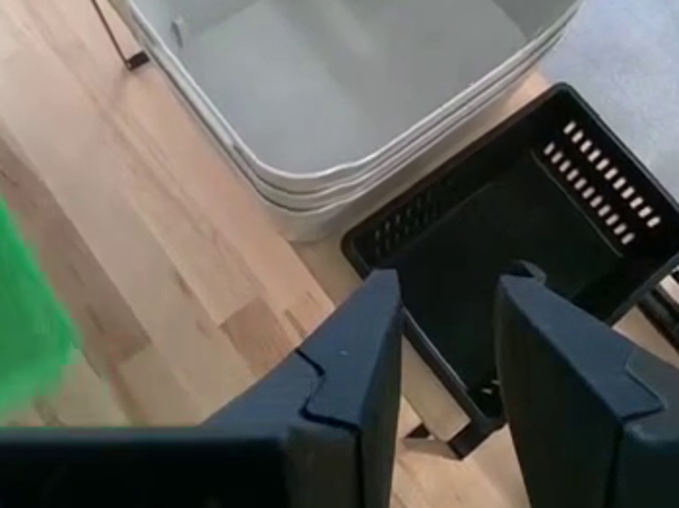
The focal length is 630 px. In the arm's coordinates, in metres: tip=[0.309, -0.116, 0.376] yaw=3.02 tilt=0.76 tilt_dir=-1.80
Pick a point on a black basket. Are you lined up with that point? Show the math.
Black basket: at (526, 225)
Going straight down, the gripper lands at: (353, 416)
Gap right in the picture ≈ 0.092 m
Gap up in the picture ≈ 0.097 m
Picture right, in the arm's axes = (cos(yaw), sin(yaw)) = (cos(3.02), sin(3.02)) = (-0.993, 0.121)
Picture up, in the arm's axes = (-sin(yaw), cos(yaw)) = (-0.121, -0.993)
Move = gap right × picture right + gap up × picture up = 0.092 × (-0.993, 0.121) + 0.097 × (-0.121, -0.993) = (-0.103, -0.085) m
Goal = tip + move = (0.309, -0.116) + (-0.103, -0.085) = (0.206, -0.201) m
Distance to move = √((-0.103)² + (-0.085)²) = 0.134 m
Lined up (within 0.02 m)? 0.134 ≥ 0.02, so no
